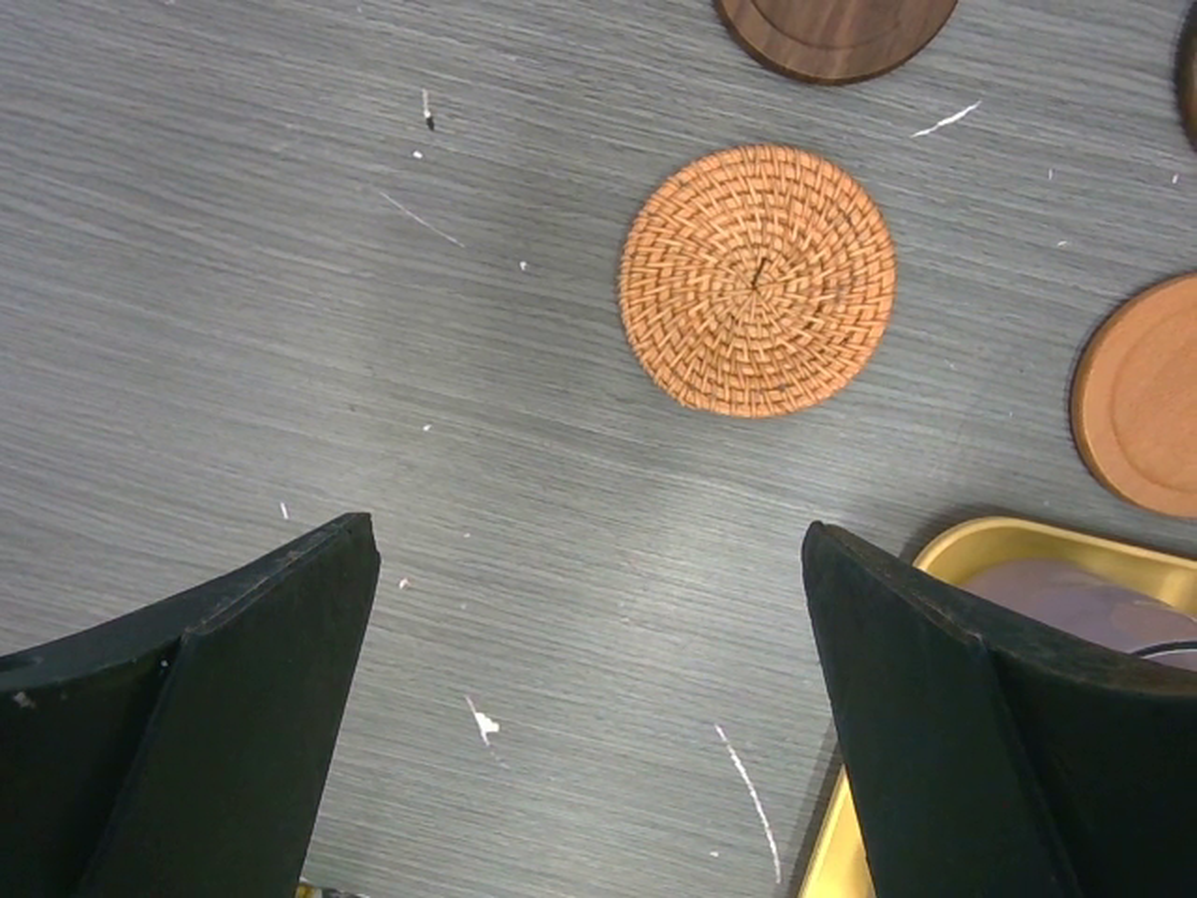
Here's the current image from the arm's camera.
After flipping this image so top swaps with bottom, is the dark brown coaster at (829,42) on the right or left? right
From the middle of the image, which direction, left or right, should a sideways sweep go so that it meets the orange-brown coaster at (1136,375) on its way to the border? right
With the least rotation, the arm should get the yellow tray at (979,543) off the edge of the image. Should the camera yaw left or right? left
